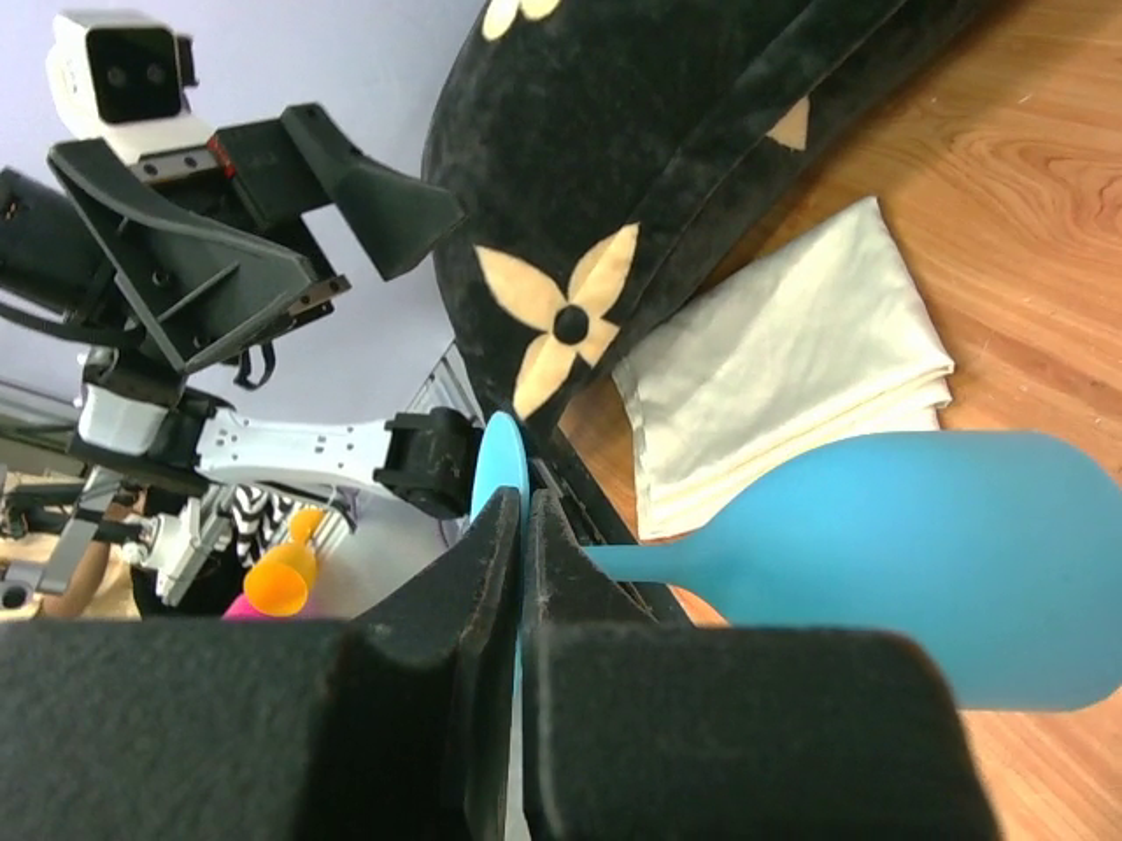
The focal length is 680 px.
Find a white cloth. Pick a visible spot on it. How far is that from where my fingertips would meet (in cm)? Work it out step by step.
Where the fingertips would meet: at (526, 505), depth ≈ 14.9 cm
White cloth: at (812, 351), depth ≈ 47.7 cm
Forward = object depth − fingertip depth = 47.7 − 14.9 = 32.8 cm
Right of the fingertips ≈ 18.6 cm
Down from the fingertips ≈ -6.5 cm
Straight-line distance = √(forward² + right² + down²) = √(32.8² + 18.6² + (-6.5)²) = 38.3 cm
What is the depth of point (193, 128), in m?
0.333
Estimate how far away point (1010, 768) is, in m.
0.325
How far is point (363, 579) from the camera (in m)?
0.866
